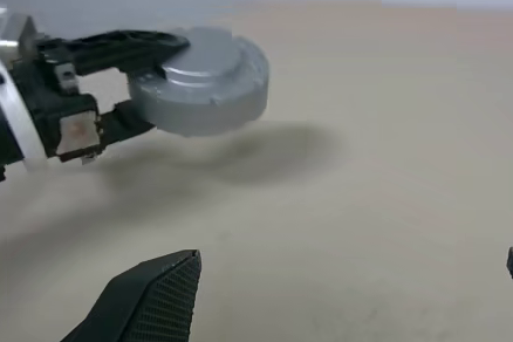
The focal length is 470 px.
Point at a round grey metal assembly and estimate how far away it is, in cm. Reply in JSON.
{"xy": [199, 81], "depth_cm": 26.7}
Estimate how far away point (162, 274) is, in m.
0.08
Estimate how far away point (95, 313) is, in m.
0.07
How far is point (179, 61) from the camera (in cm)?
26.9
